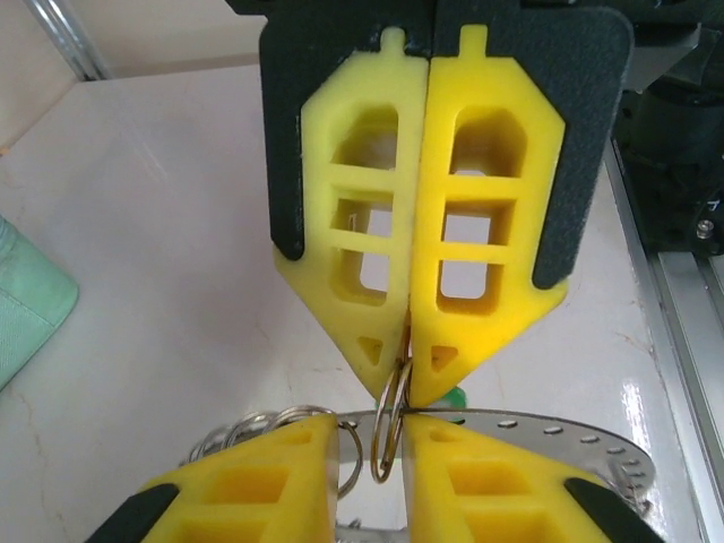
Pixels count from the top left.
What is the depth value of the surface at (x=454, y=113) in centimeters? 6.4
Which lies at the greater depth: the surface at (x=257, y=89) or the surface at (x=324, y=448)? surface at (x=257, y=89)
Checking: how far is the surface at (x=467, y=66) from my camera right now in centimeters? 6.1
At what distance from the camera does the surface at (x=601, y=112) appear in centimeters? 6.0
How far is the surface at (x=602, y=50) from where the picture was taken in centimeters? 5.8
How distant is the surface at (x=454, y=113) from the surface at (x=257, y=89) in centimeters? 56.0
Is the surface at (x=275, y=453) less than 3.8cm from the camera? Nope
